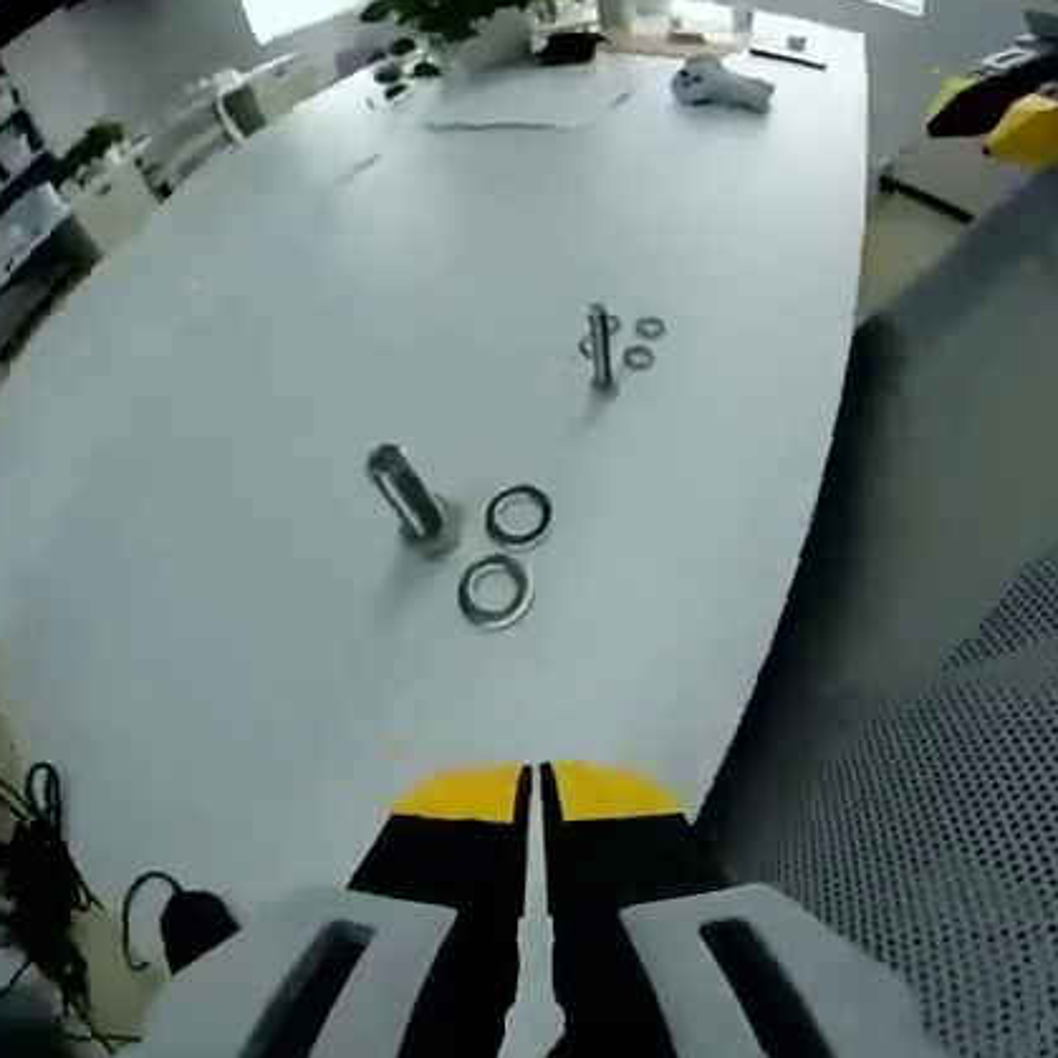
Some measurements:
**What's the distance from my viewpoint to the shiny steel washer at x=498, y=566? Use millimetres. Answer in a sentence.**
From where the picture was taken, the shiny steel washer at x=498, y=566 is about 257 millimetres away.

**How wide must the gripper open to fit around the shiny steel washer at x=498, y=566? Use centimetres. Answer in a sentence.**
The breadth of the shiny steel washer at x=498, y=566 is about 3.4 centimetres.

